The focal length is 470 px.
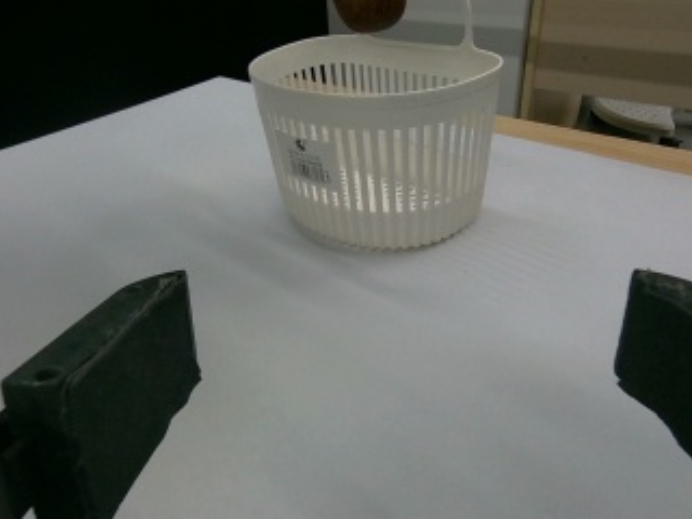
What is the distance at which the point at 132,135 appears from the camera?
0.509 metres

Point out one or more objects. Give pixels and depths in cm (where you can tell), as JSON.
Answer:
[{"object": "brush handle", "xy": [368, 11]}, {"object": "basket", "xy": [377, 152], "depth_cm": 25.4}]

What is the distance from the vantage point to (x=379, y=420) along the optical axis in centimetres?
20.0

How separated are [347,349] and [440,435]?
0.211 feet

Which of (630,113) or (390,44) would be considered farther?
(630,113)

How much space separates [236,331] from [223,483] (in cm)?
8.4

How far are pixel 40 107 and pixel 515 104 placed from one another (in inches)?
49.07

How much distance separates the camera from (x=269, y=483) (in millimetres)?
183

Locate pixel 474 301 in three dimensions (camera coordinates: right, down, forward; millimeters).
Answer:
(71, 23, 255)

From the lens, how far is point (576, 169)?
365 millimetres

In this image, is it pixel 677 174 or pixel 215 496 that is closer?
pixel 215 496

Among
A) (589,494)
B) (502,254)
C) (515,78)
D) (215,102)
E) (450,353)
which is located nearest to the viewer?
(589,494)

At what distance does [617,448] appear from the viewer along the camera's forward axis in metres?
0.179

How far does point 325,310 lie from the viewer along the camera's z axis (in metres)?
0.260

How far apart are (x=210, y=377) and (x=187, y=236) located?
0.137 metres

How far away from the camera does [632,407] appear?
192 mm

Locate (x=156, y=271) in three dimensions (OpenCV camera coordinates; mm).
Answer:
(-120, 8, 304)

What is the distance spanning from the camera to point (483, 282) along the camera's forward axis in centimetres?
26.6
